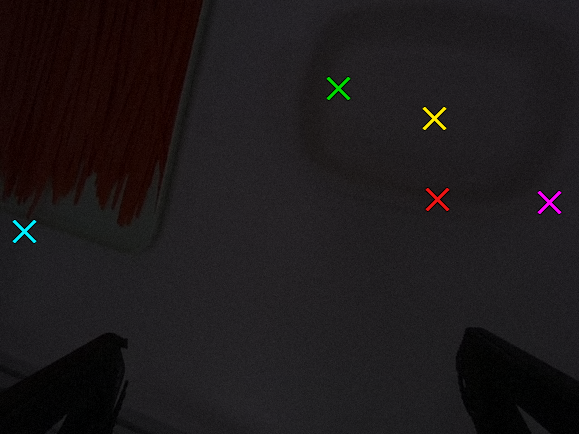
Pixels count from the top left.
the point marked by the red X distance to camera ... 25.7 cm.
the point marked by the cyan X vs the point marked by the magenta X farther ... The point marked by the cyan X.
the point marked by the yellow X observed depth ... 28.4 cm.
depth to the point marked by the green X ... 29.9 cm.
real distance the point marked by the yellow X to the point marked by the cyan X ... 42.2 cm.
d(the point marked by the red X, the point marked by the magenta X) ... 9.2 cm.
